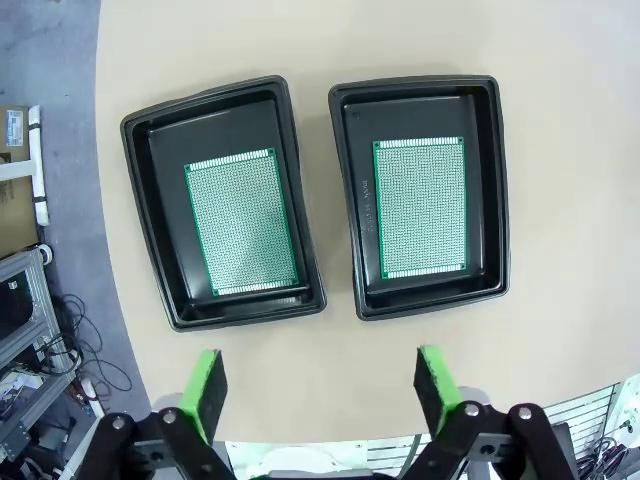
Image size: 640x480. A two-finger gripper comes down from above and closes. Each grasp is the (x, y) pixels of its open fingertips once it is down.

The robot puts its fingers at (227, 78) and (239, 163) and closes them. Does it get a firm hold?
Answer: Yes

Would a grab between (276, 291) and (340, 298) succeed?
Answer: No

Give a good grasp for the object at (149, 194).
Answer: [[283, 212], [323, 214]]

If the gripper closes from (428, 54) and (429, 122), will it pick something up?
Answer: Yes

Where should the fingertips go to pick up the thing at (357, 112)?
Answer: [[459, 157], [510, 142]]

